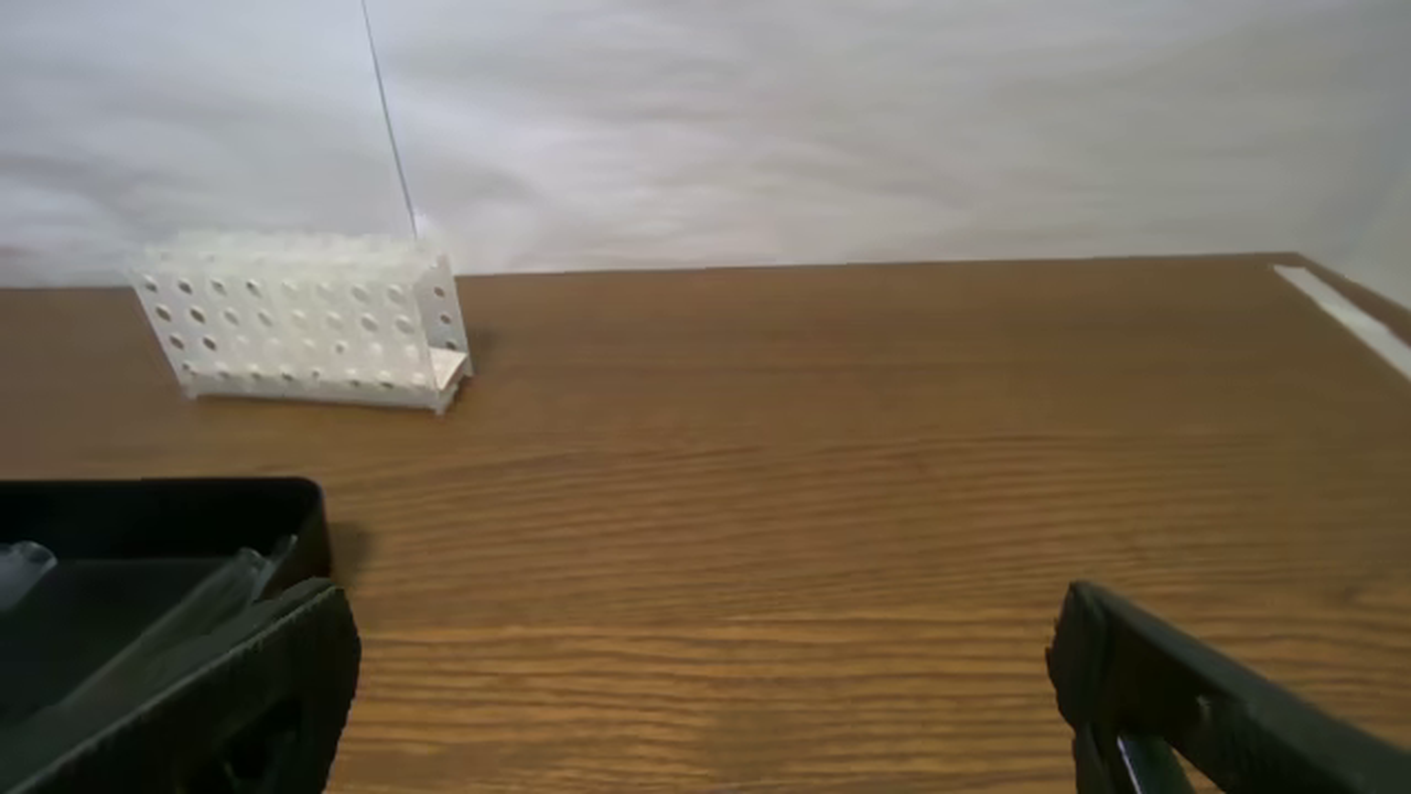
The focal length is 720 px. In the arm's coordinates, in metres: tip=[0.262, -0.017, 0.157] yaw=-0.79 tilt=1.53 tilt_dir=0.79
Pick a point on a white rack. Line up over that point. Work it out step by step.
White rack: at (296, 316)
Going straight down, the gripper lands: below the picture
Offset right in the picture ≈ -0.255 m
Offset up in the picture ≈ 0.324 m
Picture right, in the arm's axes = (cos(yaw), sin(yaw)) = (cos(-0.79), sin(-0.79)) = (0.704, -0.710)
Picture up, in the arm's axes = (-sin(yaw), cos(yaw)) = (0.710, 0.704)
Move = offset right × picture right + offset up × picture up = -0.255 × (0.704, -0.710) + 0.324 × (0.710, 0.704) = (0.051, 0.409) m
New position = tip + move = (0.262, -0.017) + (0.051, 0.409) = (0.313, 0.392) m
Distance to move = √(0.051² + 0.409²) = 0.412 m
Lined up before moving (within 0.02 m)? 0.412 ≥ 0.02, so no
